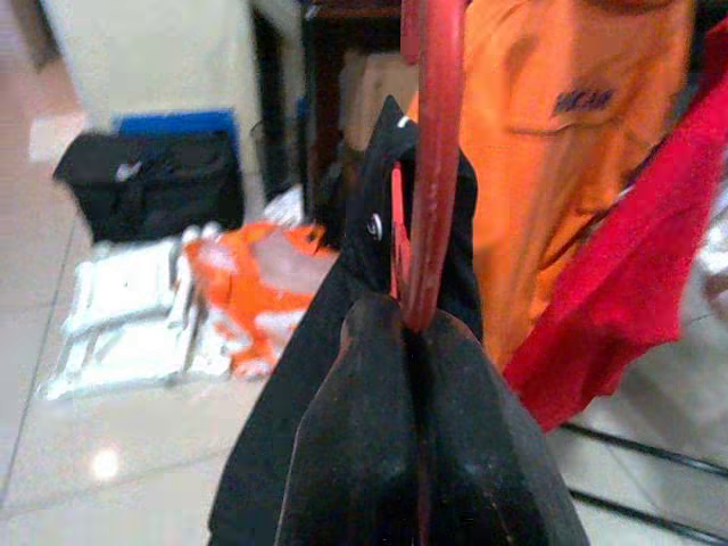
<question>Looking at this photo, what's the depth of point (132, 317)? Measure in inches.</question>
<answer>About 40.6in.</answer>
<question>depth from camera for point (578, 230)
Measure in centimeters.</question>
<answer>About 64.6cm from the camera.</answer>
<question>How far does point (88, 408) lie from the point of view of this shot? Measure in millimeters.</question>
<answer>That's 908mm.</answer>
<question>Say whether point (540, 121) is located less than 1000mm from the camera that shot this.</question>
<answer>yes</answer>
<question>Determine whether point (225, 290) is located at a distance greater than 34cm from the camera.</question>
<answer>yes</answer>
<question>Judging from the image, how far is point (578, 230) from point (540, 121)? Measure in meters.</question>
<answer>0.232m or so.</answer>
